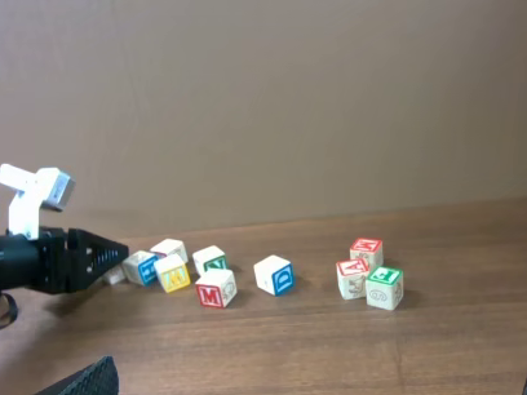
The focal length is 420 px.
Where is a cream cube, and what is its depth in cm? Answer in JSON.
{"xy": [216, 288], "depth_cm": 44.1}
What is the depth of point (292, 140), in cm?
59.3
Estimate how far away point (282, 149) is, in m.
0.599
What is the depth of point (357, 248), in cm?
48.2
